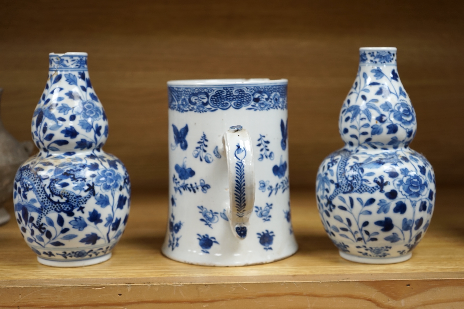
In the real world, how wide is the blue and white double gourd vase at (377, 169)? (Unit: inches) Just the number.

4.4

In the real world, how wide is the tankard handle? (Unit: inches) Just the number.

0.9

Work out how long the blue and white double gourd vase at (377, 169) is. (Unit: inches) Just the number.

8.2

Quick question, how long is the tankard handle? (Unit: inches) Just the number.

4.2

